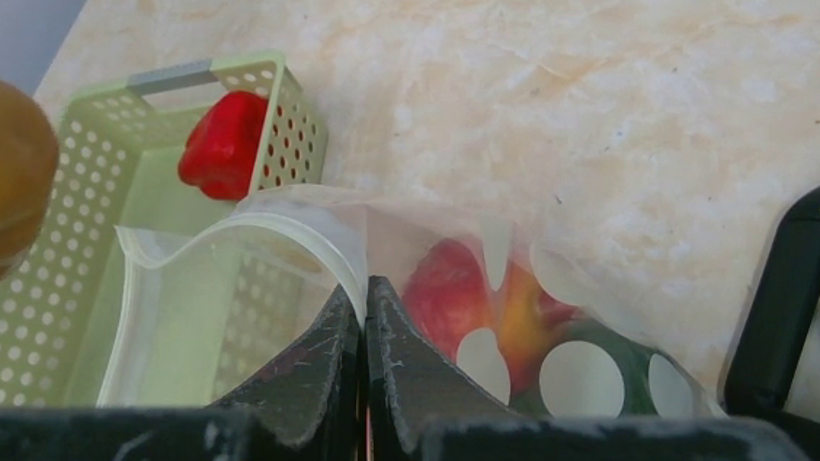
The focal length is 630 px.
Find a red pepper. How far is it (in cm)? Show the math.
Location: (226, 137)
Edge pixels: (209, 197), (233, 92)
Span in pixels = sqrt((233 - 209)**2 + (197 - 92)**2) = 108 px
True span ~ 7.9 cm
Depth = focal length * true span / span in pixels = 630 * 7.9 / 108 = 46.1 cm
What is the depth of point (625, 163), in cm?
37.8
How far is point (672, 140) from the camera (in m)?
0.373
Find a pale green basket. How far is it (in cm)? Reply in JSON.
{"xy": [37, 359], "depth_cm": 45.8}
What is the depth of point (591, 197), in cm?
37.8
